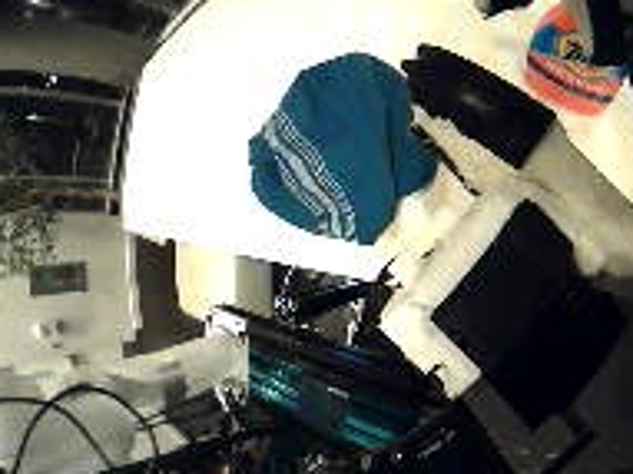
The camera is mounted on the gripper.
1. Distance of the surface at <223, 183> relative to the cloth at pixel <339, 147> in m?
0.361 meters
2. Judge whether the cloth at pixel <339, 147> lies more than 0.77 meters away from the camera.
No
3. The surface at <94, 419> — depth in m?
0.201 meters
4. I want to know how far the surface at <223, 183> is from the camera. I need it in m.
0.576 meters
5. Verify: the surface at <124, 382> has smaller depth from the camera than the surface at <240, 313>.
Yes
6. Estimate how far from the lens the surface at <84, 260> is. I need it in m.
2.257 meters
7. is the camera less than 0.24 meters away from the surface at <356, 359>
No
